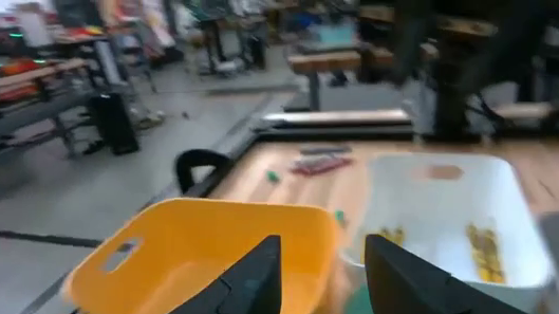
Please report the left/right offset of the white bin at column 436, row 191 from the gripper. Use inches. right: 5.9 inches
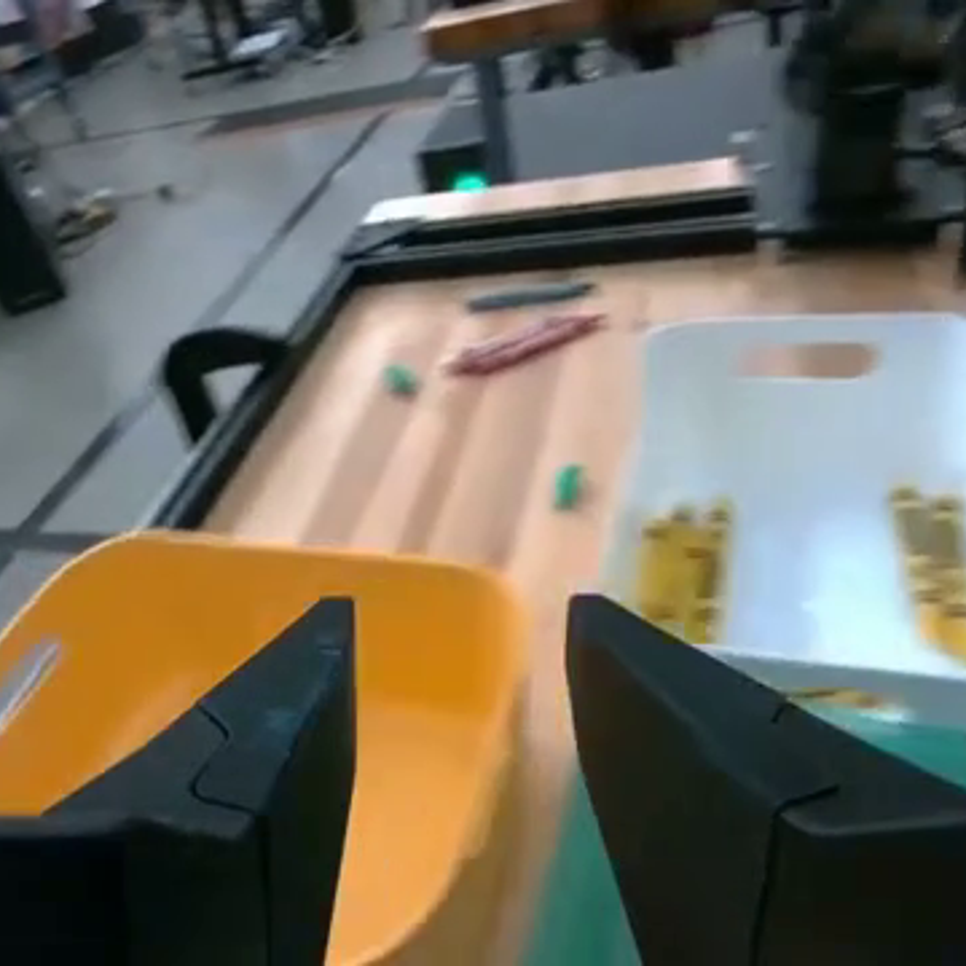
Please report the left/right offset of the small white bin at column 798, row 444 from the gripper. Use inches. right: 7.0 inches
